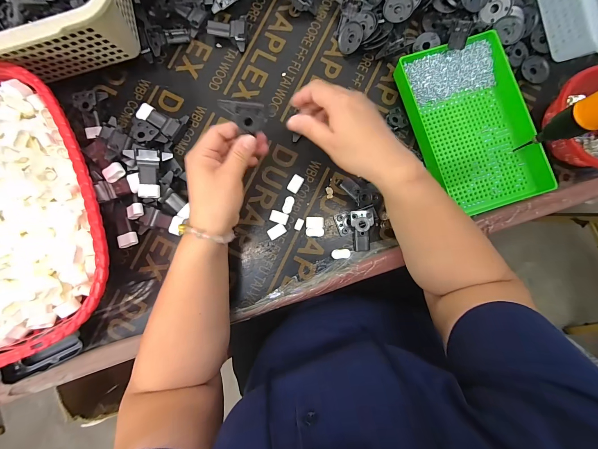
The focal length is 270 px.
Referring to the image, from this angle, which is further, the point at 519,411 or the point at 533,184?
the point at 533,184

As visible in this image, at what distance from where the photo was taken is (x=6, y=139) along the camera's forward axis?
32.2 centimetres

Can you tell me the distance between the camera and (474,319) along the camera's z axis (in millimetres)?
282

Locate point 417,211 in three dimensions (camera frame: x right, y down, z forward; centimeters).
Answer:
(13.3, -1.5, 29.8)

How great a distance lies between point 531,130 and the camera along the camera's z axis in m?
0.37

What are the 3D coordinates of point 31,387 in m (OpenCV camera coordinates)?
(-0.364, 0.222, 0.362)

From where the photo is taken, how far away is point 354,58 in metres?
0.42

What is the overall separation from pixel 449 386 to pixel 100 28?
0.54 metres

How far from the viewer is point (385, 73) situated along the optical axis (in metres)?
0.42

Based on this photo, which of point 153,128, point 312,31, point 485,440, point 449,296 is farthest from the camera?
point 312,31

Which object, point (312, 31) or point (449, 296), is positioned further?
point (312, 31)

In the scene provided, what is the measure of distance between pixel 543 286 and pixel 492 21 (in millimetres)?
1162

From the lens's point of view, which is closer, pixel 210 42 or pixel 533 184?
pixel 533 184

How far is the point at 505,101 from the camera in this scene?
397mm

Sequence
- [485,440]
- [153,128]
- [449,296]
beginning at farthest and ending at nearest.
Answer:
[153,128] → [449,296] → [485,440]

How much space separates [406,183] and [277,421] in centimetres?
25.9

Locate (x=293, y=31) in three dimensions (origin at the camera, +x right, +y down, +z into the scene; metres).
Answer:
(-0.009, -0.310, 0.427)

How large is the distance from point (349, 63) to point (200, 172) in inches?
12.04

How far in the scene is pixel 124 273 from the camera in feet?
1.29

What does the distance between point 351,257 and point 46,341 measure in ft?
1.26

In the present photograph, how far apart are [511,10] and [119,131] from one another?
595 millimetres

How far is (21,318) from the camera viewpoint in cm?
31.5

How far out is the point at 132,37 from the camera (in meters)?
0.37
